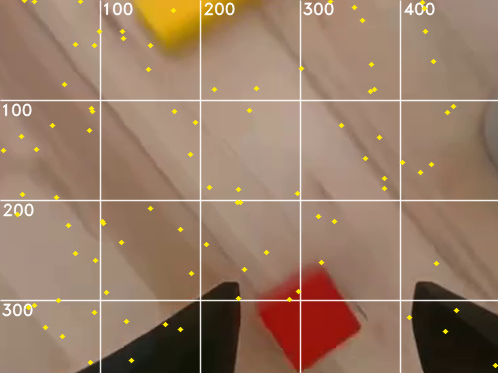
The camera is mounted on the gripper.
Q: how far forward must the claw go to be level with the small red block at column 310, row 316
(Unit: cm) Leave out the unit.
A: 5.3
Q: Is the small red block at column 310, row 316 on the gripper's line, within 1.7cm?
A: no
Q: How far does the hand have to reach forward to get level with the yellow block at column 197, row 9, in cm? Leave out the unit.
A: 9.7
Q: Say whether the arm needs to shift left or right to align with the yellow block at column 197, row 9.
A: left
